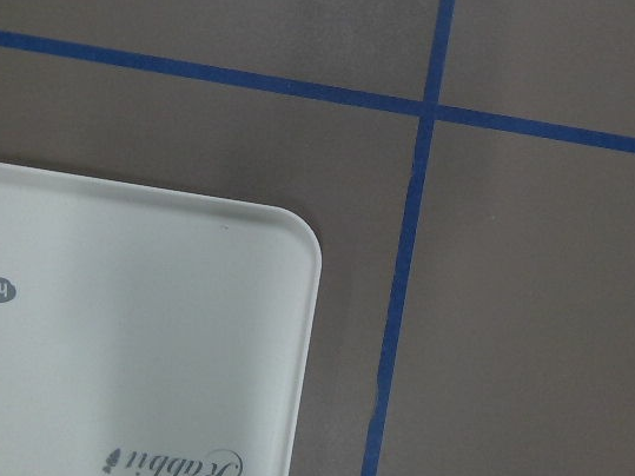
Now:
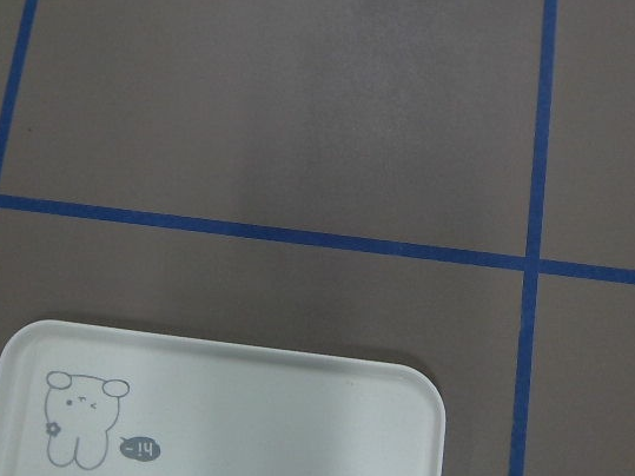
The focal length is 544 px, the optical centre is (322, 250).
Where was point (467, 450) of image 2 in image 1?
[345, 300]
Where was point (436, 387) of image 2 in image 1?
[314, 232]
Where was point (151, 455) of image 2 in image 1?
[5, 296]
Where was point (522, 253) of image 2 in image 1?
[419, 98]
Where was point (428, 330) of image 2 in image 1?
[313, 175]
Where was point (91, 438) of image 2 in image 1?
out of view
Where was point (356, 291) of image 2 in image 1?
[237, 130]
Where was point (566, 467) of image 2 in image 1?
[445, 320]
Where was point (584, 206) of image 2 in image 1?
[490, 50]
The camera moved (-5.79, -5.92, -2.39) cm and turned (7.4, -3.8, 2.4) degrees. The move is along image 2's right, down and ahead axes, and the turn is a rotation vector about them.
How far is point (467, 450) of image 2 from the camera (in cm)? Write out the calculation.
In image 1: (345, 300)
Lens distortion: small
With the camera's turn undone = (345, 300) rotated by (-7.4, 3.8, -2.4) degrees = (386, 371)
Parallax in x = 386 − 467 = -81 px
Pixels from centre = 386 − 322 = 64 px
Depth = (focal length × move right − pixels from centre × move ahead) ÷ parallax = (544 × (-5.79) − 64 × (-2.39)) ÷ (-81) = (-3149.76 − (-152.96)) ÷ (-81) = -2996.8 ÷ (-81) = 37.0 cm
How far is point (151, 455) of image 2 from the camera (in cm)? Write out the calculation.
In image 1: (5, 296)
Lens distortion: small
With the camera's turn undone = (5, 296) rotated by (-7.4, 3.8, -2.4) degrees = (49, 377)
Parallax in x = 49 − 151 = -102 px
Pixels from centre = 49 − 322 = -273 px
Depth = (focal length × move right − pixels from centre × move ahead) ÷ parallax = (544 × (-5.79) − (-273) × (-2.39)) ÷ (-102) = (-3149.76 − 652.47) ÷ (-102) = -3802.23 ÷ (-102) = 37.3 cm
